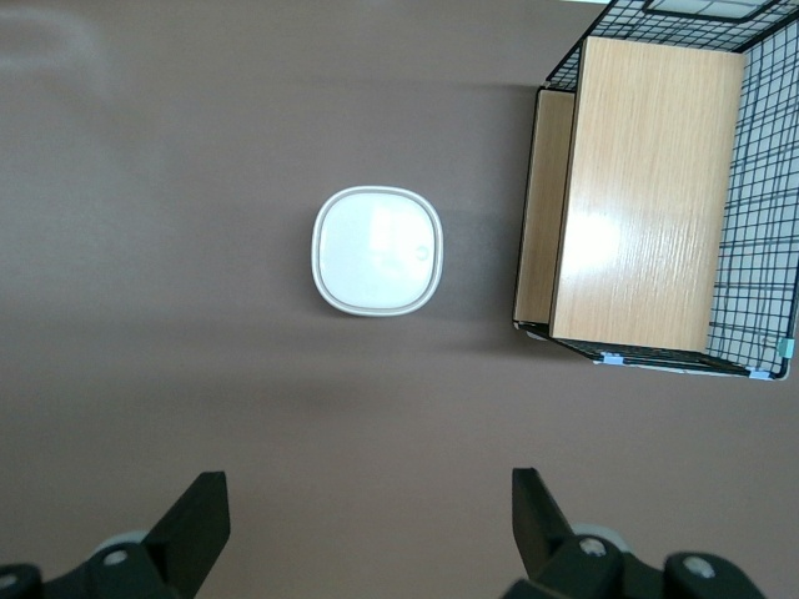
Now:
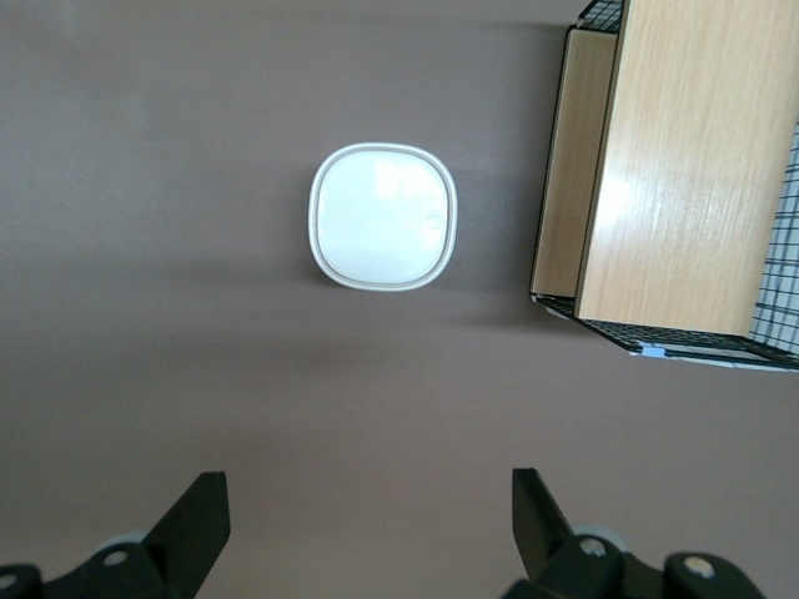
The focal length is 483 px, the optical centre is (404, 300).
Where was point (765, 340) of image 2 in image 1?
[719, 354]
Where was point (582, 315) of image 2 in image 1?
[555, 334]
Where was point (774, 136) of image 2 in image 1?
[712, 178]
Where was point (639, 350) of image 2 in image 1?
[601, 358]
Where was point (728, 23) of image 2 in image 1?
[665, 86]
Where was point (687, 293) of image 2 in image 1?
[647, 314]
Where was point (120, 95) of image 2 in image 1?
[144, 147]
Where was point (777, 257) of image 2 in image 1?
[723, 281]
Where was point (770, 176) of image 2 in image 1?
[712, 212]
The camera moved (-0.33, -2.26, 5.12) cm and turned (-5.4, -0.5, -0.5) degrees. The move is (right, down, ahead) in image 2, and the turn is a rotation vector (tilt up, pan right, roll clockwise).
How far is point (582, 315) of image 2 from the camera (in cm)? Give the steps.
Match in image 1: (555, 334)
Lens distortion: small
With the camera's turn undone = (555, 334) rotated by (5.4, 0.5, 0.5) degrees = (559, 290)
Parallax in y = 290 - 315 = -25 px
Pixels from centre = 290 - 300 = -10 px
Depth = (focal length * move down - pixels from centre * move ahead) / parallax = (483 * (-2.26) - (-10) * 5.12) / (-25) = (-1091.58 - (-51.2)) / (-25) = -1040.38 / (-25) = 41.6 cm
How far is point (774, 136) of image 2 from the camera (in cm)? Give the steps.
Match in image 1: (712, 178)
Lens distortion: small
With the camera's turn undone = (712, 178) rotated by (5.4, 0.5, 0.5) degrees = (728, 130)
Parallax in x = 728 - 774 = -46 px
Pixels from centre = 728 - 404 = 324 px
Depth = (focal length * move right - pixels from centre * move ahead) / parallax = (483 * (-0.33) - 324 * 5.12) / (-46) = (-159.39 - 1658.88) / (-46) = -1818.27 / (-46) = 39.5 cm
